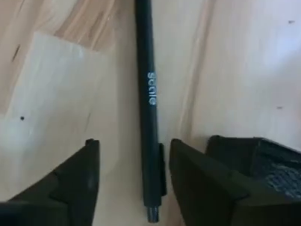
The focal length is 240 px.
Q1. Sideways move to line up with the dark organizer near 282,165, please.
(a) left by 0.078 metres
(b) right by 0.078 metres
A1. b

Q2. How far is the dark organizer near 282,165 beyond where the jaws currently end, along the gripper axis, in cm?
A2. 1.5 centimetres

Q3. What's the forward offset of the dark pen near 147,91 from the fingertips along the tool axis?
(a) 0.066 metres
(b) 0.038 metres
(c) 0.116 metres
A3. b

